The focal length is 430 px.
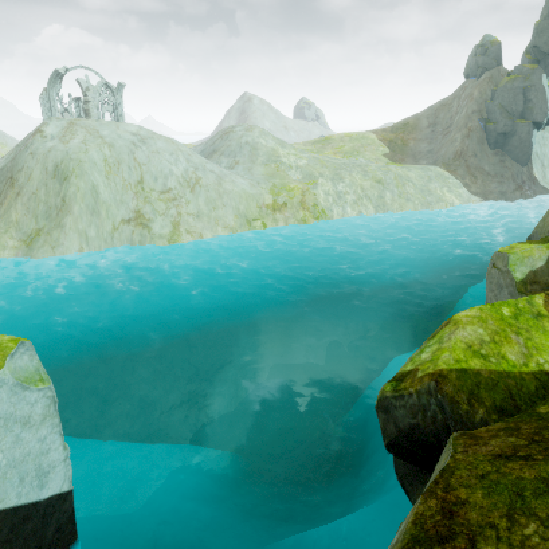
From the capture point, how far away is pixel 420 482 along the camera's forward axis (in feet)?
29.7

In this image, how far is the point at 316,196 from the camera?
37618mm

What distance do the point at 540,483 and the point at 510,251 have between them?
1043cm

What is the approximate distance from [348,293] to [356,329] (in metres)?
2.88

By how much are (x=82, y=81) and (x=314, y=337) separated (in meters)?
46.6

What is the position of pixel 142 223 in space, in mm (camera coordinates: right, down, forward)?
(-9208, -3853, 32203)

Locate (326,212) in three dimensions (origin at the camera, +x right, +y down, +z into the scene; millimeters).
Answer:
(4722, -5529, 37212)

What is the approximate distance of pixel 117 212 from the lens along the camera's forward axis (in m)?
31.9

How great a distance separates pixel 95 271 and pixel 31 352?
23.5 m

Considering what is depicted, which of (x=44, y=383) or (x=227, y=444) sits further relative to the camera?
(x=227, y=444)

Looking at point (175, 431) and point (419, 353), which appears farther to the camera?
point (175, 431)

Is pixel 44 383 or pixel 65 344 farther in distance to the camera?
pixel 65 344

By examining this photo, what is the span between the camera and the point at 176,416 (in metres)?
25.2

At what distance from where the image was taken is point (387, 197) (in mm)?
39755

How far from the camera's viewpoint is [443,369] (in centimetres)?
702

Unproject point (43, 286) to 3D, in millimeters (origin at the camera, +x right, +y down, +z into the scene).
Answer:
(-14109, 490, 29417)

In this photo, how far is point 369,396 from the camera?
19.0m

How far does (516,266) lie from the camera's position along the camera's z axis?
1265cm

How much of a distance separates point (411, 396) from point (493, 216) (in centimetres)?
4073

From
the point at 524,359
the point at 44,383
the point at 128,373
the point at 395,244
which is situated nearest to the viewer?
the point at 524,359

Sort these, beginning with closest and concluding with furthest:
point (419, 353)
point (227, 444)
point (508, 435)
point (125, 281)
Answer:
1. point (508, 435)
2. point (419, 353)
3. point (227, 444)
4. point (125, 281)

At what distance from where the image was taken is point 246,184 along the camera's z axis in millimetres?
36611

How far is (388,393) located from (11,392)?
645 centimetres
